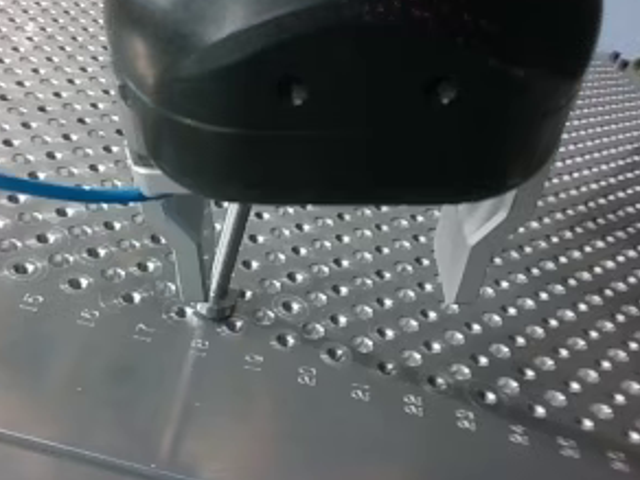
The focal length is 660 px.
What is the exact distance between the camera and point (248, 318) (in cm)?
25.5

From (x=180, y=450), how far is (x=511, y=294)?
0.608 ft

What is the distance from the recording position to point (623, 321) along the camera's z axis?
334 millimetres

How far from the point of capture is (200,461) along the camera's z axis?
197 millimetres

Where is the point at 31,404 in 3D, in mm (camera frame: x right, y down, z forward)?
(-86, 49, 194)

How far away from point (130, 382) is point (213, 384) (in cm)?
2.8

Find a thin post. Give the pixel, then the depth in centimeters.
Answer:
(229, 255), 23.8 centimeters

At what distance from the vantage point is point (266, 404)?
0.732 feet

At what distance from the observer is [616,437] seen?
0.263m

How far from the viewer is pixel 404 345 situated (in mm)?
270

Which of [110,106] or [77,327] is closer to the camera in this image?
[77,327]

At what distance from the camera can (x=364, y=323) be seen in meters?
0.273

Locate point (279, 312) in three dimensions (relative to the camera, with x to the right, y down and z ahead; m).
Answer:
(-0.016, 0.029, 0.263)

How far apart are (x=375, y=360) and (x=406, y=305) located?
4.2 cm

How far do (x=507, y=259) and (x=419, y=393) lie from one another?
4.82 inches

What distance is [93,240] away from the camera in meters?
0.263

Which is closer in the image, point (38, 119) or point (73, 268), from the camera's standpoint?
point (73, 268)

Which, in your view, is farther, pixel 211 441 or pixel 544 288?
pixel 544 288
